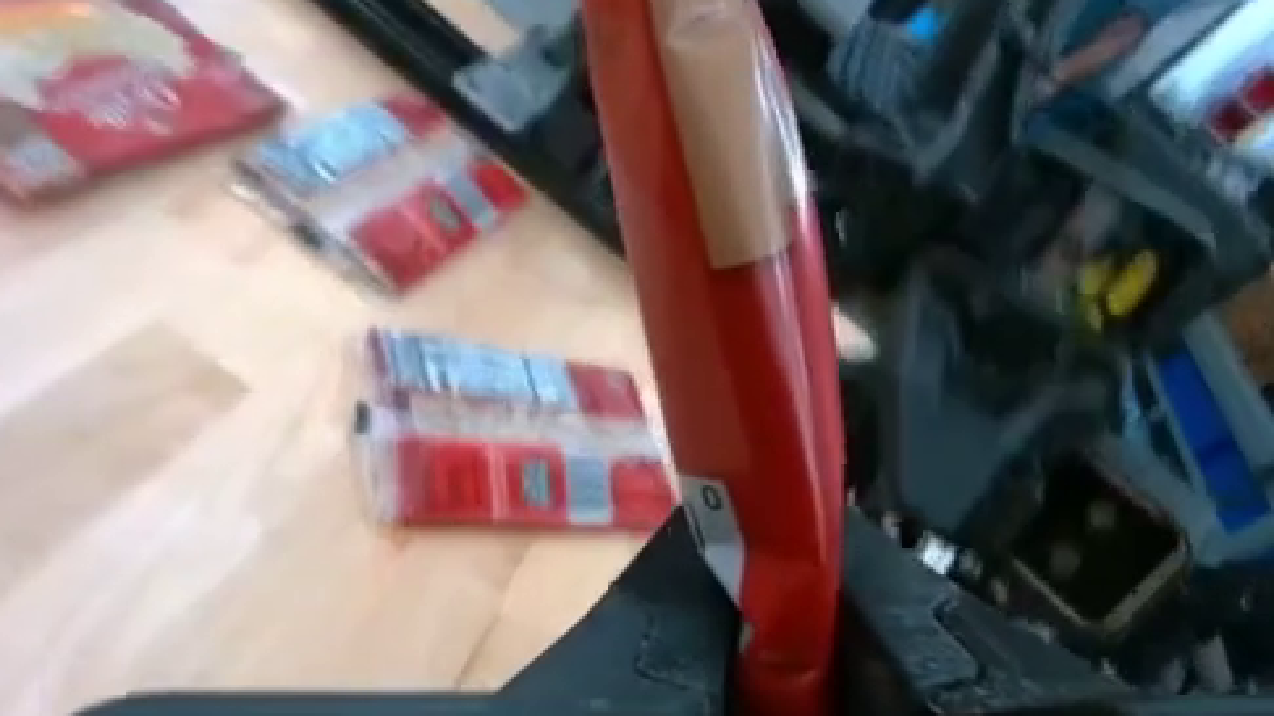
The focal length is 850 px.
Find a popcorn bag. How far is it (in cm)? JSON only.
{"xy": [384, 187], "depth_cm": 47.5}
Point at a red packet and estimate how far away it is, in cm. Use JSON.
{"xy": [69, 82], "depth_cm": 37.8}
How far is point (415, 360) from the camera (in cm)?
41.4
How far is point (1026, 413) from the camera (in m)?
0.209
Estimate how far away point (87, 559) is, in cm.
28.4
